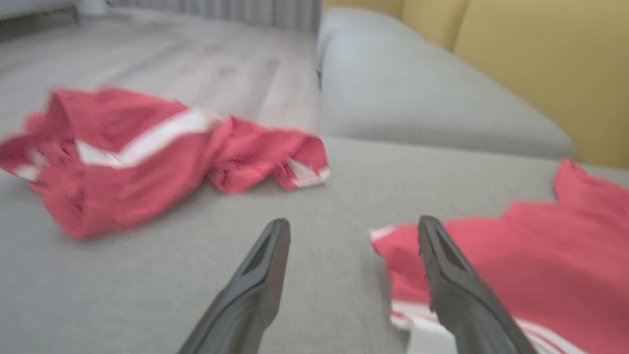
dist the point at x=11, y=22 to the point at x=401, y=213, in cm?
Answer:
318.3 centimetres.
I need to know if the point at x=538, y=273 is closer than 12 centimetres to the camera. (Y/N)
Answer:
N.
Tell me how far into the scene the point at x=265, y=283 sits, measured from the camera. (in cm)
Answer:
8.0 centimetres.
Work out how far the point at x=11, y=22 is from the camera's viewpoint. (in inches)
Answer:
95.0 inches.
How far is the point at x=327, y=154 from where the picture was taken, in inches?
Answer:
16.1 inches.
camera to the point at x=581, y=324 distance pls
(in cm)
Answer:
19.4 centimetres.
